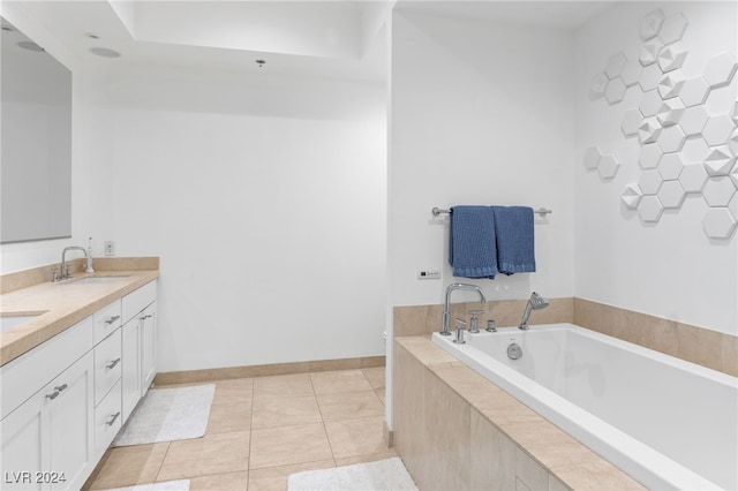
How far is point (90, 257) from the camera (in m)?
3.057
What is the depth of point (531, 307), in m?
2.316
